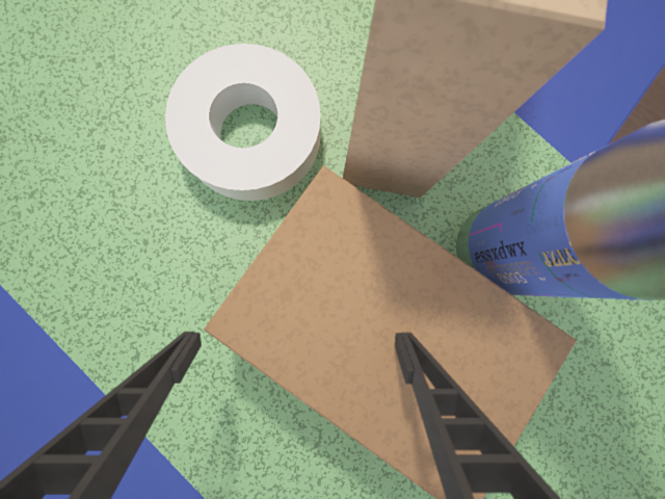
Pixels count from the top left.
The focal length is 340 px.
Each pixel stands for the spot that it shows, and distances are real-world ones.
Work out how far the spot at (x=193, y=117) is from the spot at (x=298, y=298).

roughly 99 mm

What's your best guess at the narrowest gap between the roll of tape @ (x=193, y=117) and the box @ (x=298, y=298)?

roughly 13 mm

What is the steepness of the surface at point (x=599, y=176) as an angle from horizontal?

roughly 89 deg

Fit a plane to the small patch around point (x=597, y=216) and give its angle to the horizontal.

roughly 89 deg

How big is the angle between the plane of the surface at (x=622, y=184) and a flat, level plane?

roughly 69 deg

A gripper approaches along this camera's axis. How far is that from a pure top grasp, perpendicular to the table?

roughly 7 deg

